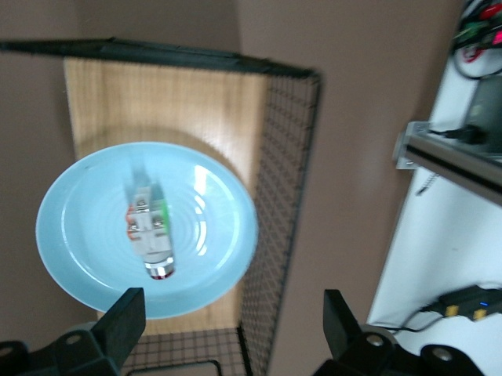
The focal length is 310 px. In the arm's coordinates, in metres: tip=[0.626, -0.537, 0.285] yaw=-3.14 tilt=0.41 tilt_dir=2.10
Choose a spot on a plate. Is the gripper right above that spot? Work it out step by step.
Plate: pixel (78, 235)
Where the gripper would land: (211, 201)
Offset right in the image ≈ -0.118 m
Offset up in the image ≈ -0.021 m
Image right, in the arm's axes = (cos(yaw), sin(yaw)) = (cos(-3.14), sin(-3.14)) = (-1.000, -0.002)
Image up, in the arm's axes = (-sin(yaw), cos(yaw)) = (0.002, -1.000)
Move = offset right * image right + offset up * image up = -0.118 * (-1.000, -0.002) + (-0.021) * (0.002, -1.000) = (0.118, 0.021) m
Target = tip + move = (0.626, -0.537) + (0.118, 0.021) = (0.744, -0.516) m
Length of the move = sqrt(0.118^2 + 0.021^2) = 0.120 m
Lined up (within 0.02 m)? 0.120 >= 0.02, so no
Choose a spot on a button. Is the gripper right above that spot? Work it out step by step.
Button: pixel (150, 230)
Where the gripper would land: (211, 201)
Offset right in the image ≈ -0.056 m
Offset up in the image ≈ -0.018 m
Image right, in the arm's axes = (cos(yaw), sin(yaw)) = (cos(-3.14), sin(-3.14)) = (-1.000, -0.002)
Image up, in the arm's axes = (-sin(yaw), cos(yaw)) = (0.002, -1.000)
Move = offset right * image right + offset up * image up = -0.056 * (-1.000, -0.002) + (-0.018) * (0.002, -1.000) = (0.056, 0.018) m
Target = tip + move = (0.626, -0.537) + (0.056, 0.018) = (0.682, -0.519) m
Length of the move = sqrt(0.056^2 + 0.018^2) = 0.059 m
Lined up (within 0.02 m)? 0.059 >= 0.02, so no
